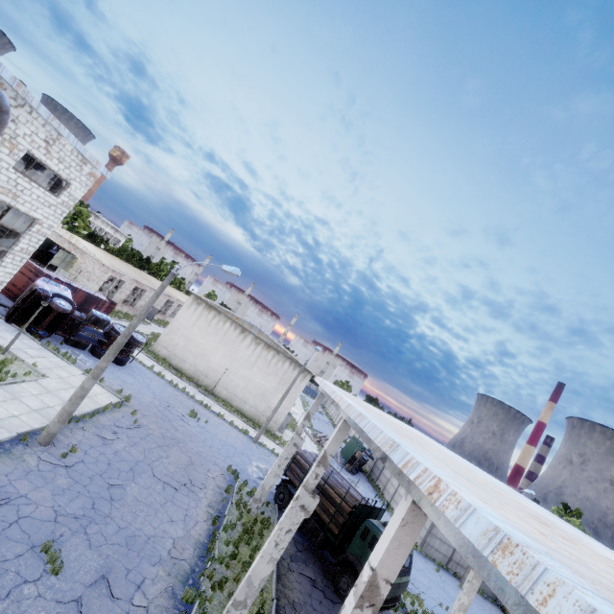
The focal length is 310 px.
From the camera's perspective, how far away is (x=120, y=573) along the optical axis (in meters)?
9.55

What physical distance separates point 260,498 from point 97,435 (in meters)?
9.09

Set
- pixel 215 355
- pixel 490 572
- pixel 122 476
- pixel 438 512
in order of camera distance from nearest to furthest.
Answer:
pixel 490 572, pixel 438 512, pixel 122 476, pixel 215 355

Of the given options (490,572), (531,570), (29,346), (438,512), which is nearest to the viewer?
(531,570)

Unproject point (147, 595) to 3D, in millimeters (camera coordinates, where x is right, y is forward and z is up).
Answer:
(-4906, 9430, -8855)

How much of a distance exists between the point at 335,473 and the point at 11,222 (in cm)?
2428

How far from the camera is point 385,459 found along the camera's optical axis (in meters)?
6.45

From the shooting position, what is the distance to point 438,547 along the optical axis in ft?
95.1

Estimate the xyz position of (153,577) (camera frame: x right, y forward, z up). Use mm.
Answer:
(-5067, 10102, -8886)

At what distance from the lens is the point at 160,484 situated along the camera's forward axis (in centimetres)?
1463

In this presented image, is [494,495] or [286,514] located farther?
[286,514]

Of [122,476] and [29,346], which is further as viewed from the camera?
[29,346]

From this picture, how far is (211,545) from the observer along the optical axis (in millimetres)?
12648

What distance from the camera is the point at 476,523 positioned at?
319cm

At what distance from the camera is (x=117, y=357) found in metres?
24.6

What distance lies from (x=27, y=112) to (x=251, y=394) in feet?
91.8

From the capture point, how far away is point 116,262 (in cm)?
4178

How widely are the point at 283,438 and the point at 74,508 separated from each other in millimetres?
25759

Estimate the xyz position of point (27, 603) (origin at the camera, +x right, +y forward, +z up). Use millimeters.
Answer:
(-6811, 7477, -7231)

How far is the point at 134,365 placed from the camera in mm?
27219

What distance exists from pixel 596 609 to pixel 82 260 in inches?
1730

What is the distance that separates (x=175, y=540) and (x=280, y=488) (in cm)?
922

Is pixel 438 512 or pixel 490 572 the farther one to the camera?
pixel 438 512
